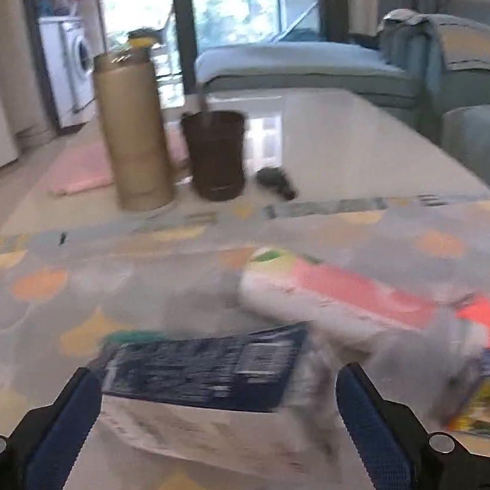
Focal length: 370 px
Answer: to be horizontally centred in the photo, the tall gold canister moves right.
Which way the dark cup moves to reach the tall gold canister, left or right in the image: left.
